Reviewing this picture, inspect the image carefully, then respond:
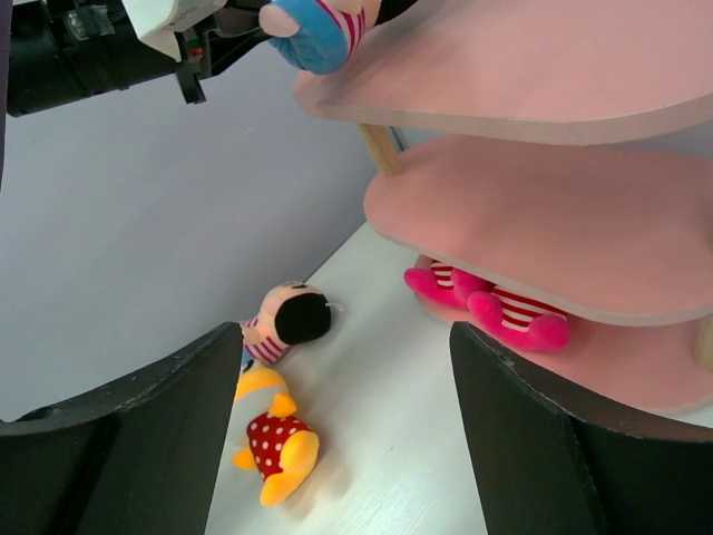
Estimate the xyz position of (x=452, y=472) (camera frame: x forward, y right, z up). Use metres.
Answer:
(0.480, 0.107, -0.222)

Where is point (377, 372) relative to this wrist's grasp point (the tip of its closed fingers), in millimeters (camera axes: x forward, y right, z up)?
(461, 33, -121)

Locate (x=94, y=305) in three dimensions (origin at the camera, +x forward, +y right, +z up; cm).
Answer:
(67.9, -41.1, -5.4)

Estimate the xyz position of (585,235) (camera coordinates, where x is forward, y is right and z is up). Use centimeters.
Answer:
(36.6, 19.3, 3.0)

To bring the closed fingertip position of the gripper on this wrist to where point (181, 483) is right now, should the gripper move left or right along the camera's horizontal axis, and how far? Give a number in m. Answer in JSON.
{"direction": "left", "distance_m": 0.035}

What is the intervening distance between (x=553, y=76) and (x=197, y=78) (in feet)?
0.78

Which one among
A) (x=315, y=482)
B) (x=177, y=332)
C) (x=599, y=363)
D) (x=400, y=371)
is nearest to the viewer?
(x=599, y=363)

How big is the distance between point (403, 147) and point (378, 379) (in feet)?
1.68

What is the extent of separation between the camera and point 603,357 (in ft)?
1.51

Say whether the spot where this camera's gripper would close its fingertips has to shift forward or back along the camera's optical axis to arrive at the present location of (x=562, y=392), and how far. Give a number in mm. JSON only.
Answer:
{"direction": "back", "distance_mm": 62}

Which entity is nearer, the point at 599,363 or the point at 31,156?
the point at 599,363

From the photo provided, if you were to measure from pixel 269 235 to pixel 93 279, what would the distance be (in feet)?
0.97

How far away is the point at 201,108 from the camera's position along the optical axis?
26.37 inches

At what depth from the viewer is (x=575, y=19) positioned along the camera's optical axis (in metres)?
0.27

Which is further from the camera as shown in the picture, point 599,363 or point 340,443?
point 340,443

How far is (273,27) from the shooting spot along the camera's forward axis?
314 millimetres

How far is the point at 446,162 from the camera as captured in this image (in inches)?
20.48

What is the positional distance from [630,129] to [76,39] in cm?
30.5

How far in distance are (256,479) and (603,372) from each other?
0.45m

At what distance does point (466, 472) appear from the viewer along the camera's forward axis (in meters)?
0.47

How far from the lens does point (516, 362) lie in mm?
105

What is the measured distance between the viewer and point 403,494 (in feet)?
1.60

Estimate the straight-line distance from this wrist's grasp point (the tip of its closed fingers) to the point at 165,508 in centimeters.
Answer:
7.6

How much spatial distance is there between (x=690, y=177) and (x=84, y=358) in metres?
0.82

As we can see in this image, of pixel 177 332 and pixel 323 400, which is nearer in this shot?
pixel 323 400

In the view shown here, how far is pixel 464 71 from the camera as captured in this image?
0.29 meters

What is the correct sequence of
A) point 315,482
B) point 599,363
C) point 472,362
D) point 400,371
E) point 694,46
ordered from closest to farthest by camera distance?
point 472,362
point 694,46
point 599,363
point 315,482
point 400,371
